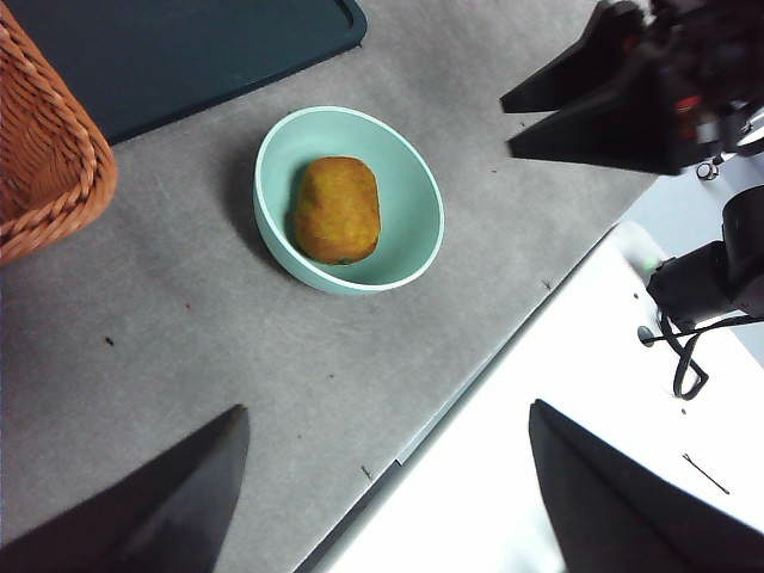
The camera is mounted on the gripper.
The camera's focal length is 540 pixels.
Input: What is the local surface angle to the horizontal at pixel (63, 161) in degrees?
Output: 60
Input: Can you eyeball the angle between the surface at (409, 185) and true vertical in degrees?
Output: 28
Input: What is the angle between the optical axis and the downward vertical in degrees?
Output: 34
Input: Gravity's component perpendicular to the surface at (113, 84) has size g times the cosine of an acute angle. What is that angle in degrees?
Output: 1
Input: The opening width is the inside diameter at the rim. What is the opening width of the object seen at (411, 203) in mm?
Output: 115
